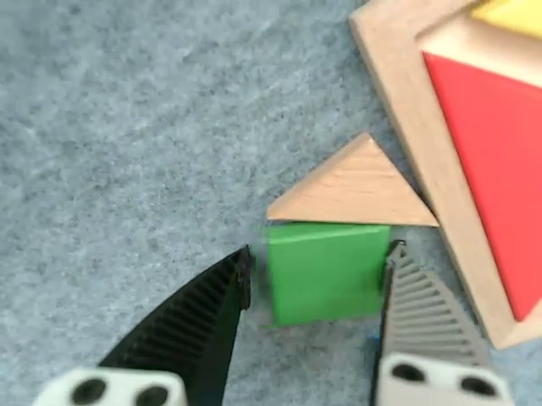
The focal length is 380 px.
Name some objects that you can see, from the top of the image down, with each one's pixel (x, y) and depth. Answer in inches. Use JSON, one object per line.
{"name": "red block", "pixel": [494, 121], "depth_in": 3.6}
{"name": "wooden triangle block", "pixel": [358, 183], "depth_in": 3.9}

